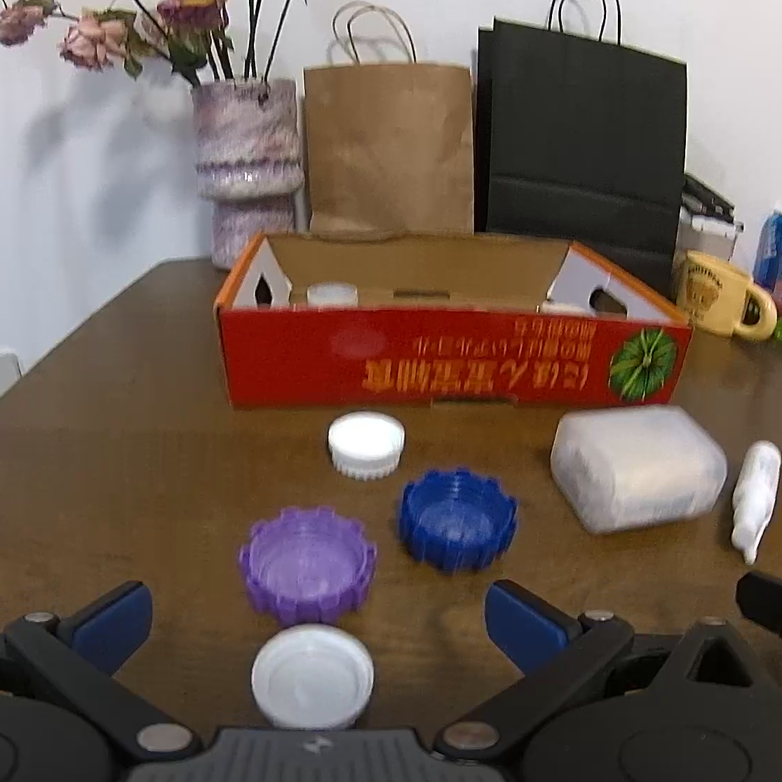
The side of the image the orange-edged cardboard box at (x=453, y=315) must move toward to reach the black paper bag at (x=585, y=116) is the right.
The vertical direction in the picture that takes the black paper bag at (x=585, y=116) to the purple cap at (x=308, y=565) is down.
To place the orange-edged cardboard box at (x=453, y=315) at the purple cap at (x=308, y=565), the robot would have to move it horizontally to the left in the image.
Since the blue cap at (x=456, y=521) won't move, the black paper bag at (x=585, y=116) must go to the left in the image to meet it.
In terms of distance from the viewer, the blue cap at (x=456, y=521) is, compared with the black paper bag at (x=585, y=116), closer.
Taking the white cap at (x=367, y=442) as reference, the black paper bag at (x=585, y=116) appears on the right side in the photo.
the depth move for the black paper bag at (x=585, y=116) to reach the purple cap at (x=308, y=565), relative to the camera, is closer
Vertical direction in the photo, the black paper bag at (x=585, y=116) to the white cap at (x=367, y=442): down.
